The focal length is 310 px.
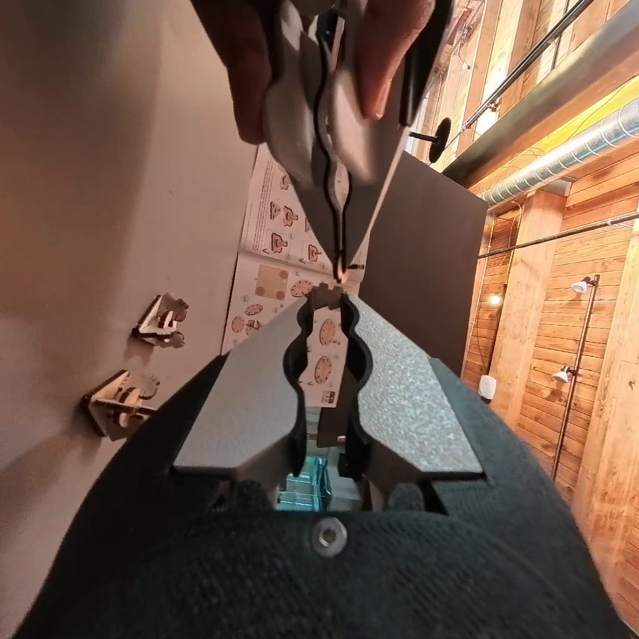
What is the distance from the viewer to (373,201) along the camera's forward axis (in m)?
0.14

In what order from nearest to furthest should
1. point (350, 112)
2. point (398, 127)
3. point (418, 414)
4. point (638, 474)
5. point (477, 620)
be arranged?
point (477, 620) < point (418, 414) < point (350, 112) < point (398, 127) < point (638, 474)

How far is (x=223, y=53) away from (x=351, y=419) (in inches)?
4.95

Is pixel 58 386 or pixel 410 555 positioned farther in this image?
pixel 58 386

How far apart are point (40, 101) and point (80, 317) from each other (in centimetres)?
6.6

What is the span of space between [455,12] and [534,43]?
147.3 cm

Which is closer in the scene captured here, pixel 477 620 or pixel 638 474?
pixel 477 620

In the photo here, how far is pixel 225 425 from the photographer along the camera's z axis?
0.07 m

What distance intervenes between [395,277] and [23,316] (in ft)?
1.46

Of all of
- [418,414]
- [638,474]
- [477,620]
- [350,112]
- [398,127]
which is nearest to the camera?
[477,620]

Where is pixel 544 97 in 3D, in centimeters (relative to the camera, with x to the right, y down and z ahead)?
(203.6, -198.6, 273.0)

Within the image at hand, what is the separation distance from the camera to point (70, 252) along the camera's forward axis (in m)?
0.10

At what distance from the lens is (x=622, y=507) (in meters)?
2.14

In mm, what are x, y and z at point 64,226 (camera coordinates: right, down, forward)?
(-80, -29, 101)

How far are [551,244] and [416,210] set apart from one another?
12.446 ft

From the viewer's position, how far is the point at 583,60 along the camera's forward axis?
7.673 feet

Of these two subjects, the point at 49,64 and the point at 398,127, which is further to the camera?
the point at 398,127

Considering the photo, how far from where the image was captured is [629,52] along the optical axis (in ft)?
6.97

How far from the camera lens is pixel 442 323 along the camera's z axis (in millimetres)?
547

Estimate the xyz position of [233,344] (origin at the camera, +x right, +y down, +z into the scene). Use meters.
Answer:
(-0.099, 0.031, 0.367)

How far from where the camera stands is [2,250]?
82 millimetres

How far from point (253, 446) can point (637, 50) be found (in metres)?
3.55

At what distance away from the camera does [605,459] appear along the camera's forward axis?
6.987 ft
